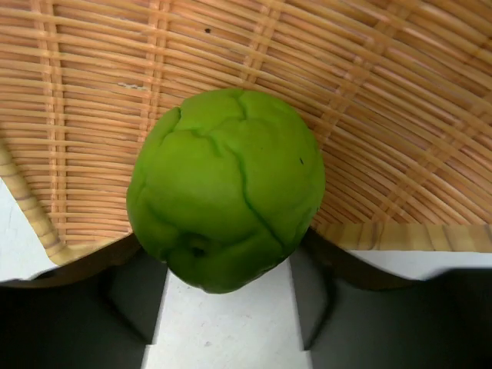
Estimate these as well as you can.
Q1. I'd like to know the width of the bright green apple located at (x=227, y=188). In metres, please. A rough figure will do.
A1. 0.06

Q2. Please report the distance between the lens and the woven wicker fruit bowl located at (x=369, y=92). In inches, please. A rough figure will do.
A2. 5

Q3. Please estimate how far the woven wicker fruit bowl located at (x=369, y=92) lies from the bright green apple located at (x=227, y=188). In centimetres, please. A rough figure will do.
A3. 7

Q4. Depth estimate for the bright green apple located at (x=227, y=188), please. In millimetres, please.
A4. 84

